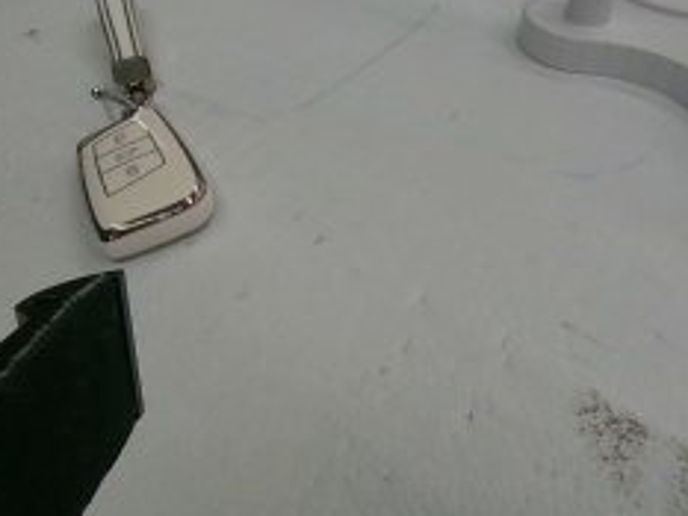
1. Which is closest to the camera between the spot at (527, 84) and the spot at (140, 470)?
the spot at (140, 470)
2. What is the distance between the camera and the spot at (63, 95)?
293 mm
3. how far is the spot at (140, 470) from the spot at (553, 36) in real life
239 mm
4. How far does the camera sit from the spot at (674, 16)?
285 mm
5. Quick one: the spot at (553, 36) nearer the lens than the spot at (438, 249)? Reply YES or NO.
NO
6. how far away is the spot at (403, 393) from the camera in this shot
175 mm
